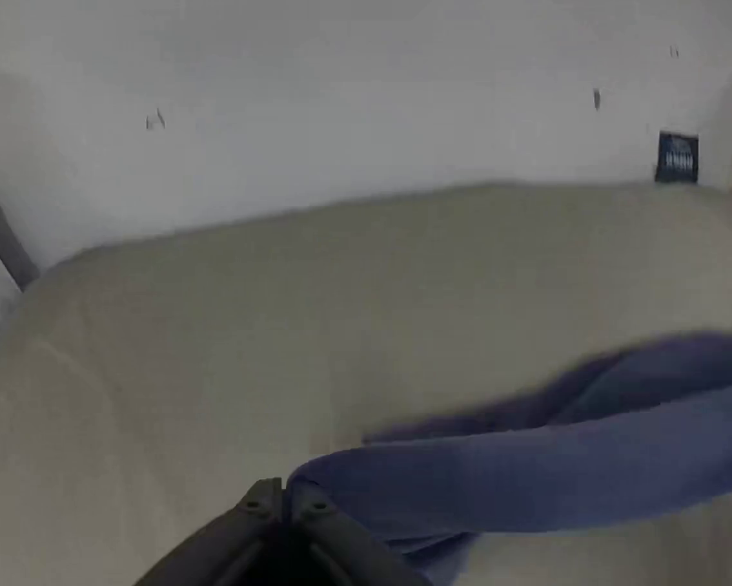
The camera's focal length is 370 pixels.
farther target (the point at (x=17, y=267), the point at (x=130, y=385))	point at (x=17, y=267)
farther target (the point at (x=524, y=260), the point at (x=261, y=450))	point at (x=524, y=260)
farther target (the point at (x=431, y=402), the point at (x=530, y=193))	point at (x=530, y=193)
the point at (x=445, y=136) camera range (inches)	29
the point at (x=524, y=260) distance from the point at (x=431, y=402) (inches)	11
